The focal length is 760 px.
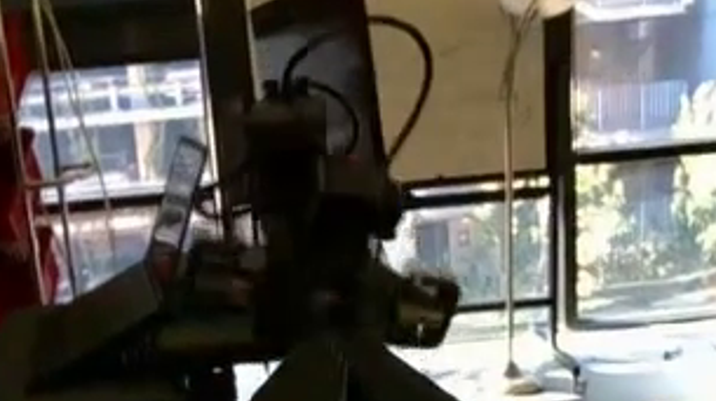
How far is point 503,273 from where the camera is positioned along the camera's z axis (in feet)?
11.74

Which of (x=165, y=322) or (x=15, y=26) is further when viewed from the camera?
(x=15, y=26)

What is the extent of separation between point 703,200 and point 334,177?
3.70 metres

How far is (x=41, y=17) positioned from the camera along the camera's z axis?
2.70 metres

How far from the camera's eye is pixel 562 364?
11.532ft

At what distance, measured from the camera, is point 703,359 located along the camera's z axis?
365.4 centimetres

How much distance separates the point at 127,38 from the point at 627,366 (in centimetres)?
269.3

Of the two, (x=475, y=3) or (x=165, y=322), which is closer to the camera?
(x=165, y=322)

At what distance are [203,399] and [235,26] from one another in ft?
7.74

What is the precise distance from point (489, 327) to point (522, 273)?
11.62 inches

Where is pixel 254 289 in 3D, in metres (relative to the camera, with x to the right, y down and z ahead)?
(-0.073, 0.062, 0.524)

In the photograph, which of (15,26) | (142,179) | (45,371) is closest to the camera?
(45,371)

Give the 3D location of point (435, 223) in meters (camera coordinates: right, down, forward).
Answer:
(0.339, 0.111, 3.515)

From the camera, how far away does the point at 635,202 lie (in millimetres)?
3791

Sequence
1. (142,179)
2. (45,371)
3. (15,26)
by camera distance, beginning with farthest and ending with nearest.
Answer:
(142,179), (15,26), (45,371)

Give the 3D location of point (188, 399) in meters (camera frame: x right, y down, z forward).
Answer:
(-0.263, 0.310, 1.142)

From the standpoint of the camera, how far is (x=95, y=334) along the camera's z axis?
124.1 centimetres

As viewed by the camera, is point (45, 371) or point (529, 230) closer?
point (45, 371)

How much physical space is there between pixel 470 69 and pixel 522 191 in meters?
0.65

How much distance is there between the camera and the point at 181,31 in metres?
3.27

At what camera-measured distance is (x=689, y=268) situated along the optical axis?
12.777ft

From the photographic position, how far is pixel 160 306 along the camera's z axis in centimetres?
120.6

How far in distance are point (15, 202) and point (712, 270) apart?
10.696 ft
